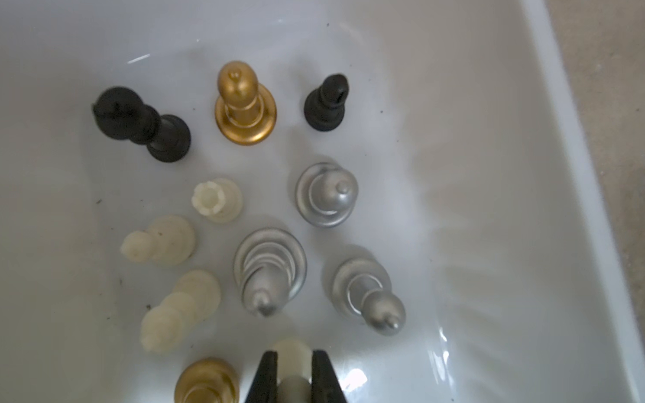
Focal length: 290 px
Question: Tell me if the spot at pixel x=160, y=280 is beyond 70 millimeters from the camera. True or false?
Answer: True

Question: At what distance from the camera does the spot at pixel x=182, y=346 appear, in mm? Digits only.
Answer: 119

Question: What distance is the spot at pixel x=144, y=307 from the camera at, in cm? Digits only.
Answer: 11.7

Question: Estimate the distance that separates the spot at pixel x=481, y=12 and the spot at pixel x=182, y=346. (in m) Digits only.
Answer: 0.151

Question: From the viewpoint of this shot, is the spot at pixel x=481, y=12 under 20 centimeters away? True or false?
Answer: True

